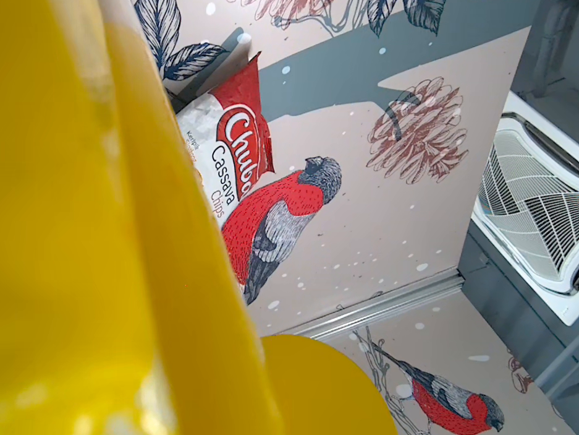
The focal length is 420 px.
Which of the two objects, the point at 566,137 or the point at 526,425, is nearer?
the point at 526,425

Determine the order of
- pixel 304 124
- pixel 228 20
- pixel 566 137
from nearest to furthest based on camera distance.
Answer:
pixel 228 20
pixel 304 124
pixel 566 137

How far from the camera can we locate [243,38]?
0.461 m

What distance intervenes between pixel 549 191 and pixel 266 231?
6.926 feet

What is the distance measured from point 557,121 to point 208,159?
2.376 meters

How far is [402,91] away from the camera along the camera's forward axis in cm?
63.3

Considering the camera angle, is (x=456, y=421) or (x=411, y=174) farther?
(x=456, y=421)

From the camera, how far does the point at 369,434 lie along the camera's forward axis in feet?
1.384

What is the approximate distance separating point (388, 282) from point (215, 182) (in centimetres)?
65.3

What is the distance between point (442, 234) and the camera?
3.157 feet

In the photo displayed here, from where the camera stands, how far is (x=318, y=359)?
46.8cm

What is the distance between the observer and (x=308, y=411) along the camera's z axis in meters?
0.437

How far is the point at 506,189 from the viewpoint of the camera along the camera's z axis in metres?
2.673

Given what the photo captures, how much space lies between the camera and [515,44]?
2.161ft

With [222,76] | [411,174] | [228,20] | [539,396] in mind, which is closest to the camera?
[228,20]

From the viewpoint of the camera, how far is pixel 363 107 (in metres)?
0.624

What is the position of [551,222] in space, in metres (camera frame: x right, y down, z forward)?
(1.264, 0.006, 2.494)

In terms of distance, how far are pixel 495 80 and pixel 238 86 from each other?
434mm

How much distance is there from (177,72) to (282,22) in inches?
5.13

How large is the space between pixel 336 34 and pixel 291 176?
21.5cm

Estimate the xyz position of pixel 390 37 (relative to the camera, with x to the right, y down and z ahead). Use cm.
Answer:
(11.9, -21.3, 55.5)

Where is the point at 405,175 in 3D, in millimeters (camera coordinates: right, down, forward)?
(185, -71, 777)

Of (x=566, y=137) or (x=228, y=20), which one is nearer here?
(x=228, y=20)
